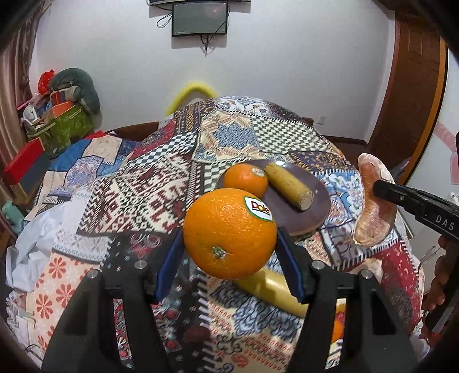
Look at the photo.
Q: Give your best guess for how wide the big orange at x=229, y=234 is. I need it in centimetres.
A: 5.5
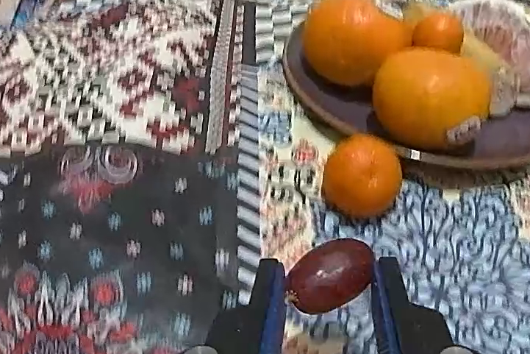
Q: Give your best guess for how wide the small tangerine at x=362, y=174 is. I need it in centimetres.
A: 3.6
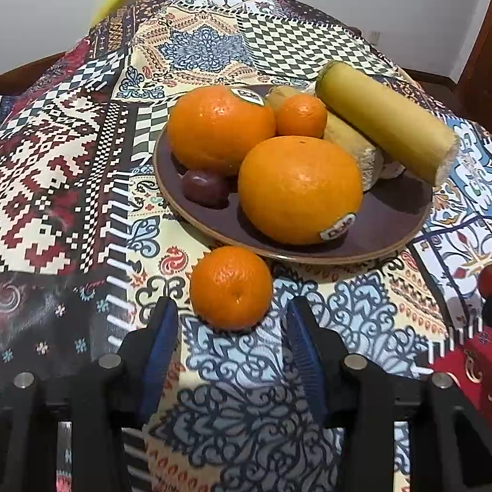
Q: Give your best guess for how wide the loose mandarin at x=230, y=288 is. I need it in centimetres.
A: 3.6
